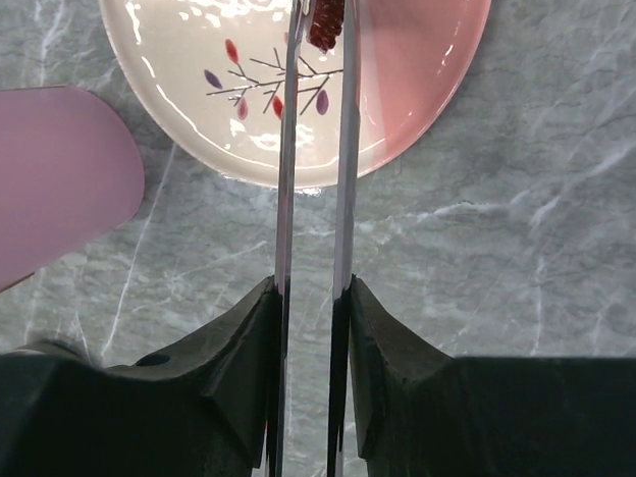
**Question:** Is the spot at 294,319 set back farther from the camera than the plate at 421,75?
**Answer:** Yes

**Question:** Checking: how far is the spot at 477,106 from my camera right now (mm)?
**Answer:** 208

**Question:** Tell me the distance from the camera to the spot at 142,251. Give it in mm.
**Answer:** 315

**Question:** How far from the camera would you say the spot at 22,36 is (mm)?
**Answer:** 267

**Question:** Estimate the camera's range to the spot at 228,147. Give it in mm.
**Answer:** 248

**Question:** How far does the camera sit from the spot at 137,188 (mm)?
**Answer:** 282

